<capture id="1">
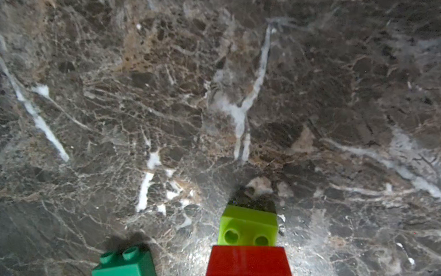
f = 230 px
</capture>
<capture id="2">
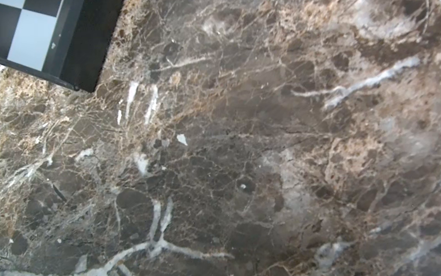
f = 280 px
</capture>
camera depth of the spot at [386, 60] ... 14 cm
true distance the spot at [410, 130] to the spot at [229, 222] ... 10 cm
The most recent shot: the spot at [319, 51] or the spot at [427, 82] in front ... the spot at [427, 82]
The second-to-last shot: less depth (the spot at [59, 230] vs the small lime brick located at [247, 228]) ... the small lime brick located at [247, 228]
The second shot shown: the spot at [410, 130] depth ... 13 cm
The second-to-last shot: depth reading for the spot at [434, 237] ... 12 cm
